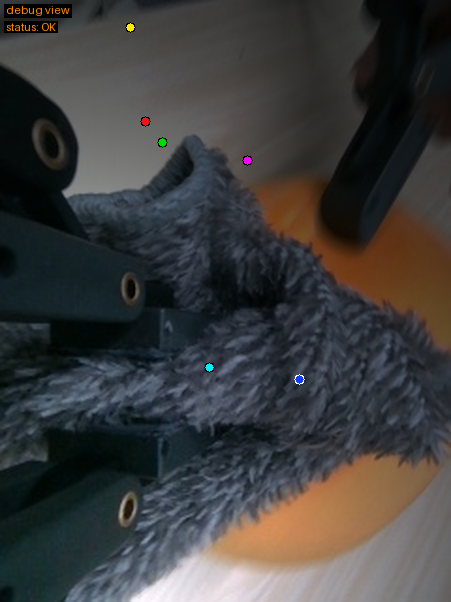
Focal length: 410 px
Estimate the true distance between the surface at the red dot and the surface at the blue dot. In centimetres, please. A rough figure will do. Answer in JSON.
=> {"value_cm": 16}
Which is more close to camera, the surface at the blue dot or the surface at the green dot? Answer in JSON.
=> {"value": "surface at the blue dot"}
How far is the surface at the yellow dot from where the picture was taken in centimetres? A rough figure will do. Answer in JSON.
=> {"value_cm": 20}
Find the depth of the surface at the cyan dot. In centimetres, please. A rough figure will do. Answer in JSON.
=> {"value_cm": 8}
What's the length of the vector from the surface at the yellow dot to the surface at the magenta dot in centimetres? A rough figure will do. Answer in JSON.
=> {"value_cm": 8}
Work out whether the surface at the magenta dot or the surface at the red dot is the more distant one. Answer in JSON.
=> {"value": "surface at the magenta dot"}
